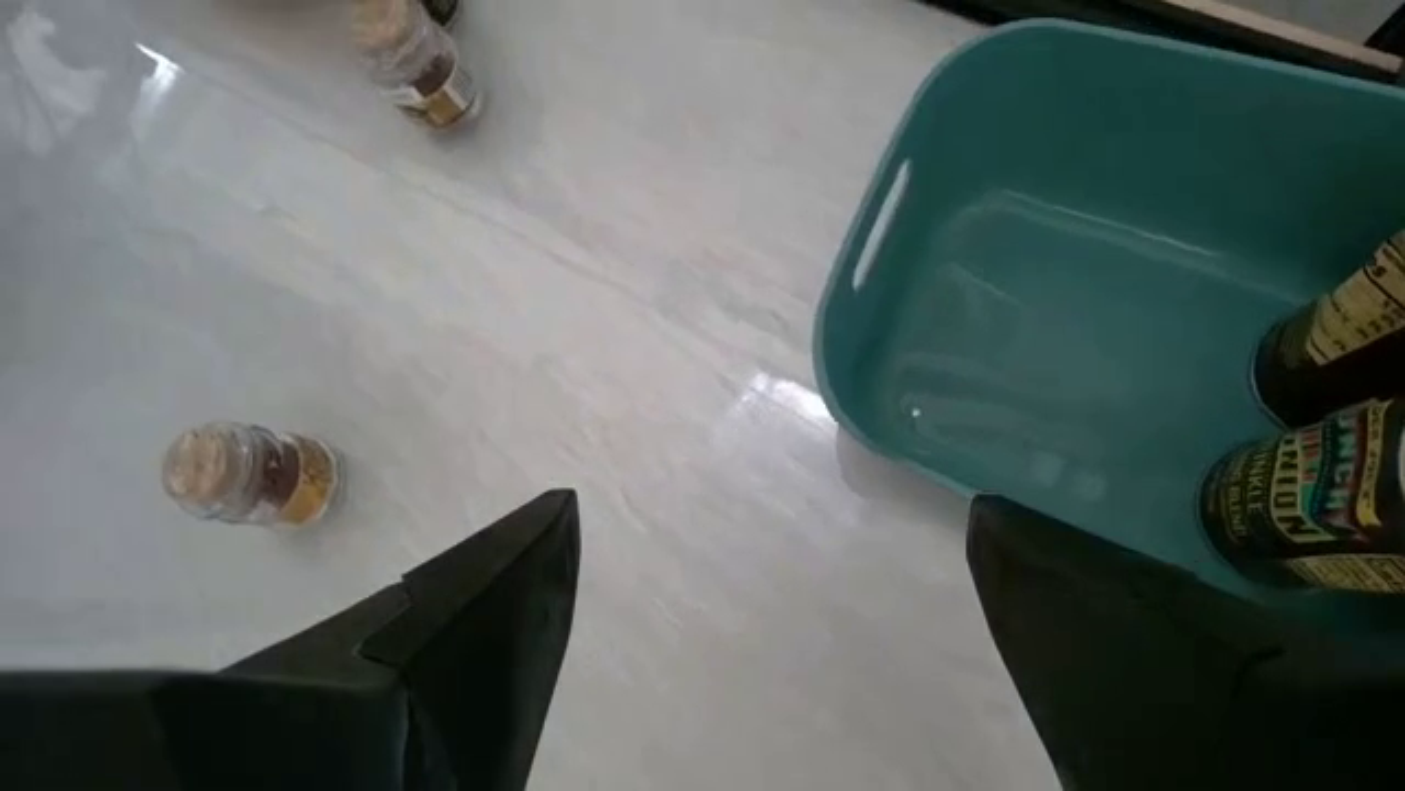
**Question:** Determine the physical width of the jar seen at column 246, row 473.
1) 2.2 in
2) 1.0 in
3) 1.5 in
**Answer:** 3

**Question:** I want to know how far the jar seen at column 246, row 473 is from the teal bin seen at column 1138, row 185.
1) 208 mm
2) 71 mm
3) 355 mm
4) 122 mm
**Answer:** 3

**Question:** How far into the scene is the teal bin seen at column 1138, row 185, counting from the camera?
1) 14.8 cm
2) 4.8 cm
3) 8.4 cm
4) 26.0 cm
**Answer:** 4

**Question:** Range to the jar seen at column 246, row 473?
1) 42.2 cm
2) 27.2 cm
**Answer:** 2

